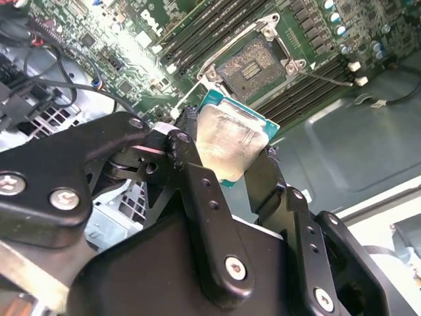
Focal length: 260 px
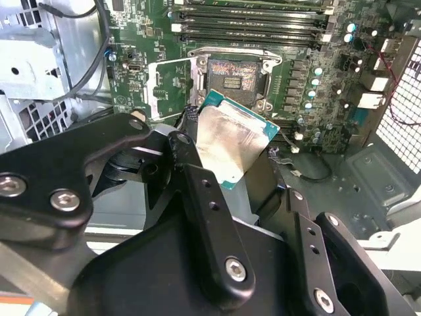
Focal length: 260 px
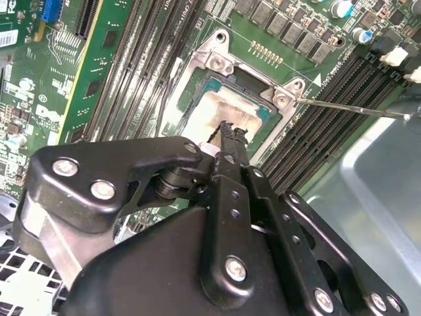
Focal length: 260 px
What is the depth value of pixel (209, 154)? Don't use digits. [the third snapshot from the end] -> fifteen centimetres
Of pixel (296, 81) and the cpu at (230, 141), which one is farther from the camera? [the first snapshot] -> pixel (296, 81)
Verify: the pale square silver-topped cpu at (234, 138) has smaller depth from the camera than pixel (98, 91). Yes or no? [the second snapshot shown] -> yes
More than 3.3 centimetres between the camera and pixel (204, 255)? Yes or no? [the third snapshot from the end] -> yes
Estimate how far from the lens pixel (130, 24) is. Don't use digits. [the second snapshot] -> twenty-seven centimetres
